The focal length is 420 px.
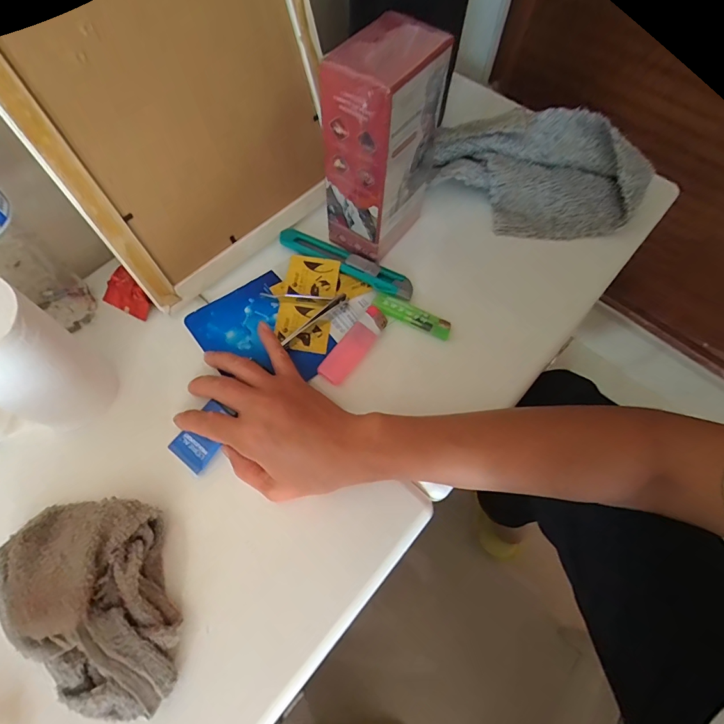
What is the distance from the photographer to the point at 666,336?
2.647ft

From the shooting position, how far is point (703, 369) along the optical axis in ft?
2.518

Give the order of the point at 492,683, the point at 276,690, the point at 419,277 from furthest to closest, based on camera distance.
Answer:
1. the point at 492,683
2. the point at 419,277
3. the point at 276,690

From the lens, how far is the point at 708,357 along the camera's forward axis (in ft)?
2.526

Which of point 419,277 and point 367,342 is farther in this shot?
point 419,277

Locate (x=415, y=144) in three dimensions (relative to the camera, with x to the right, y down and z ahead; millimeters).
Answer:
(45, -182, 350)

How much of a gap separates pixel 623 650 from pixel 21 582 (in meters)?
0.534

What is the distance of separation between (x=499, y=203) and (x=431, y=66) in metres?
0.190

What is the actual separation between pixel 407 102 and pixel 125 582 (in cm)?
37.8

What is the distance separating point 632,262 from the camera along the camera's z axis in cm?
72.2

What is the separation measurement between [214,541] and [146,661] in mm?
78

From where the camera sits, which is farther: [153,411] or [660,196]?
[660,196]

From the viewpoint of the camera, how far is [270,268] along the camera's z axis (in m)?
0.420

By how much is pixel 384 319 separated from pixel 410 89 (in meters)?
0.178

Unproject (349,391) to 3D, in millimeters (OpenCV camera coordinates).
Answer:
(-11, 25, 364)

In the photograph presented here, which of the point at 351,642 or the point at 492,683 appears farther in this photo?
the point at 351,642

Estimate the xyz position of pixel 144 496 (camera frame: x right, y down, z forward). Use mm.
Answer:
(-170, 105, 327)

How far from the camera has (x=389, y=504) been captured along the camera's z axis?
32.8cm

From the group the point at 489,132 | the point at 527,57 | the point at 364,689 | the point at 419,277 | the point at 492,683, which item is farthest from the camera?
the point at 364,689

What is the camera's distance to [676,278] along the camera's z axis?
0.699 meters

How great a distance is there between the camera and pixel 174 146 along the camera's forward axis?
1.116 ft

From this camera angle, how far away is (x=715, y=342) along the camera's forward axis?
76.0cm

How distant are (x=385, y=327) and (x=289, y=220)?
159 mm
